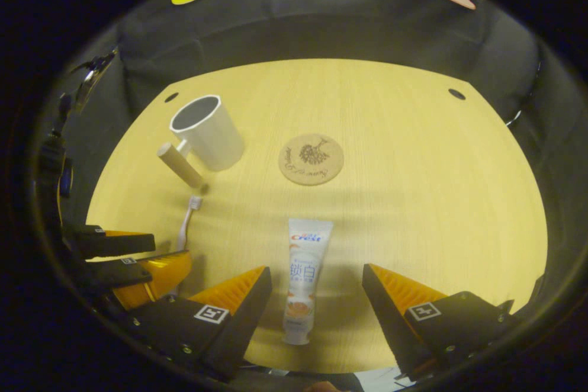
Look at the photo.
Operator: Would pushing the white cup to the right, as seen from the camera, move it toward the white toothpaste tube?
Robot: yes
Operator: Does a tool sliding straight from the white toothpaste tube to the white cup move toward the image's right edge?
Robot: no
